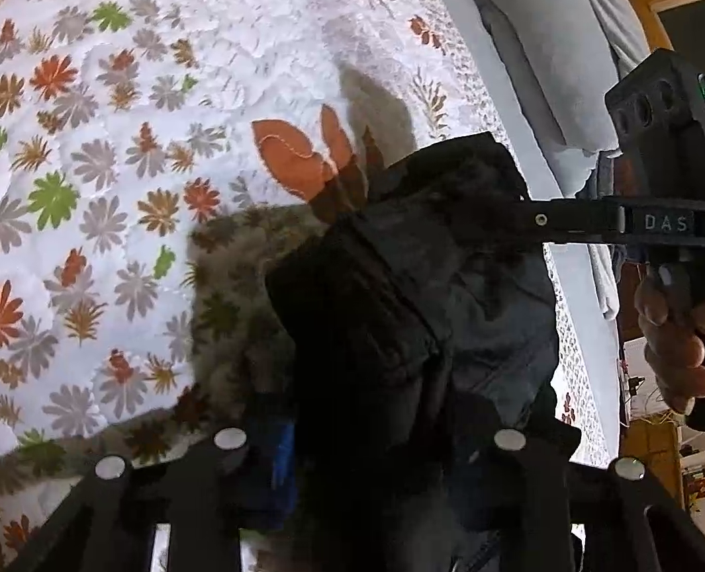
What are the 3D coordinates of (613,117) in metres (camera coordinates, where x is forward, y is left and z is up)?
(0.203, -0.165, 0.106)

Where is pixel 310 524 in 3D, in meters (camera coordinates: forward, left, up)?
(0.119, 0.015, -0.080)

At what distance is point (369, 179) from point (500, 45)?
39.27 inches

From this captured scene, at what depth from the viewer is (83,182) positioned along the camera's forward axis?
8.4cm

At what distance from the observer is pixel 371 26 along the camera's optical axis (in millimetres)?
279

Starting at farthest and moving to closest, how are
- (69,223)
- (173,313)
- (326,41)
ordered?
(326,41) → (173,313) → (69,223)

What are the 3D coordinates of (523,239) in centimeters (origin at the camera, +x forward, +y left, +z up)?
(15.1, -6.8, 1.8)

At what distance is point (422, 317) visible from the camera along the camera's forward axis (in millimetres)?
104

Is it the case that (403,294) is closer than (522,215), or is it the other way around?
(403,294)

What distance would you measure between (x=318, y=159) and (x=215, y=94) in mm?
56

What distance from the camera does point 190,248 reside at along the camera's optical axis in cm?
10.9

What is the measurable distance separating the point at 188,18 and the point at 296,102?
0.061m

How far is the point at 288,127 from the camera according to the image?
155 millimetres

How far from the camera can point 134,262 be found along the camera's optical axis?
0.310 feet

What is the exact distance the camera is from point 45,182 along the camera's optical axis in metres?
0.076

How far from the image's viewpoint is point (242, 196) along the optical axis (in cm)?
12.9

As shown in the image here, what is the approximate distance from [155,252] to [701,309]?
23.5 centimetres

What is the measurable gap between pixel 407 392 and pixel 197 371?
5.7cm

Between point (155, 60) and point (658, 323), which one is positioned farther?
point (658, 323)

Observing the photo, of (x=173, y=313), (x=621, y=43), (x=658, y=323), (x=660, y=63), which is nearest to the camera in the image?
(x=173, y=313)

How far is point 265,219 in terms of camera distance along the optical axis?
0.447 feet

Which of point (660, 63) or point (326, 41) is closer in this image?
point (660, 63)

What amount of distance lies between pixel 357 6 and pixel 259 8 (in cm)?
14.5
